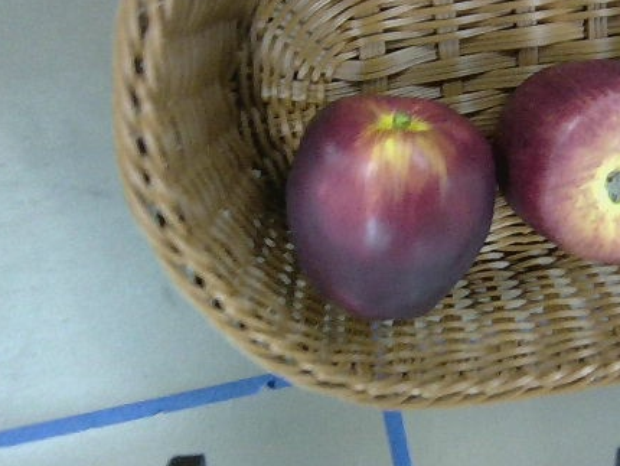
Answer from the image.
The extra depth of the spot at pixel (338,95) over the spot at pixel (397,156) is 66 millimetres.
For the spot at pixel (421,393) versus the spot at pixel (26,390), the deeper object is the spot at pixel (26,390).
Of the spot at pixel (580,282) and the spot at pixel (157,127), the more distant from the viewpoint is the spot at pixel (580,282).
